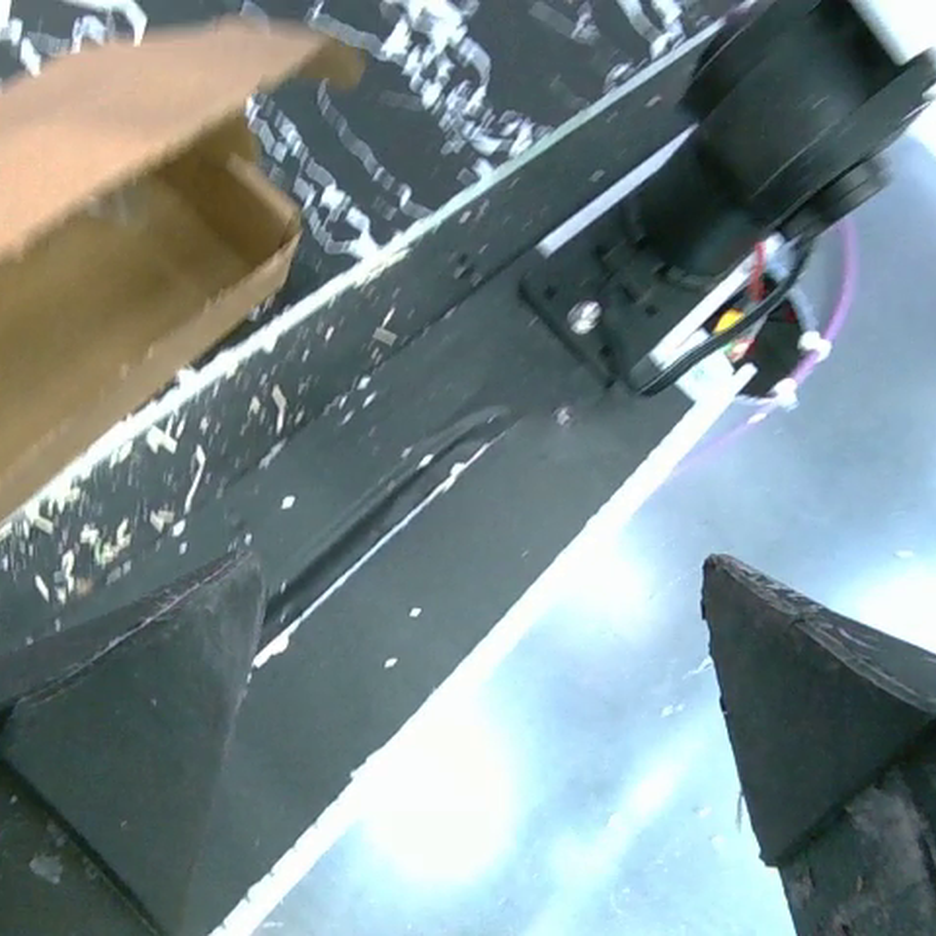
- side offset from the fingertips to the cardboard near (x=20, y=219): 10.3 centimetres left
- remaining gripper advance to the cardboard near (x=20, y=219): 6.9 centimetres
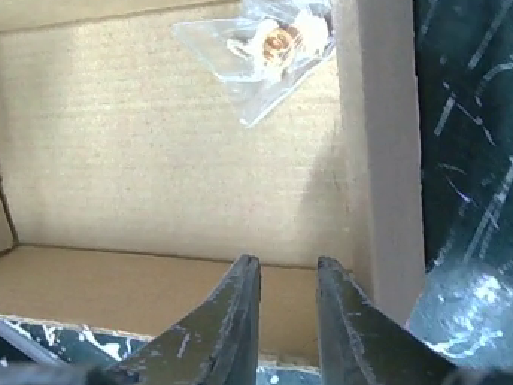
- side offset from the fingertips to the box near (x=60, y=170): 9.1 centimetres left
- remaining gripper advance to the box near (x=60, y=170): 7.5 centimetres
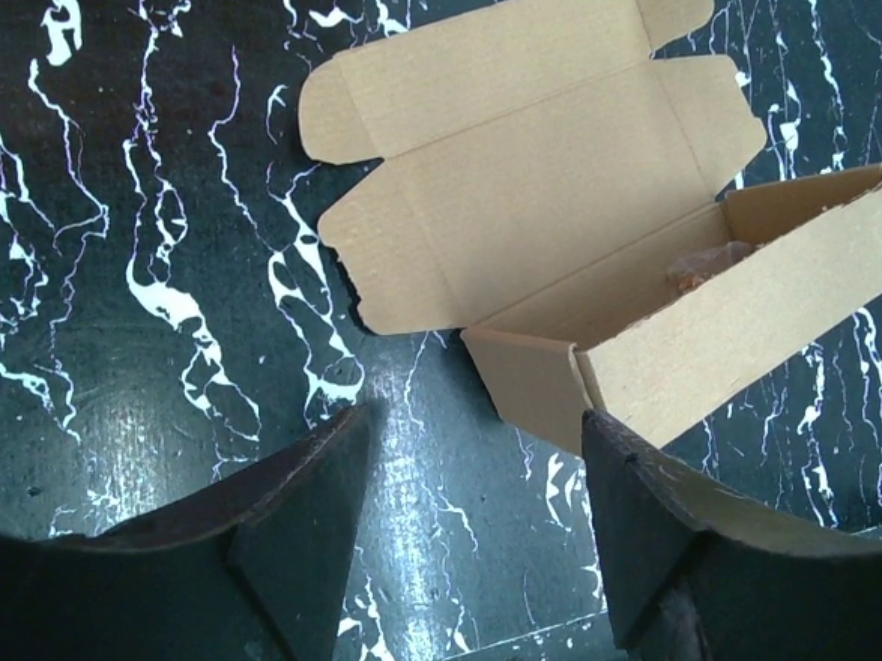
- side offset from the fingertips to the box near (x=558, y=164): 4.1 centimetres right
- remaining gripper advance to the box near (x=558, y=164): 19.0 centimetres
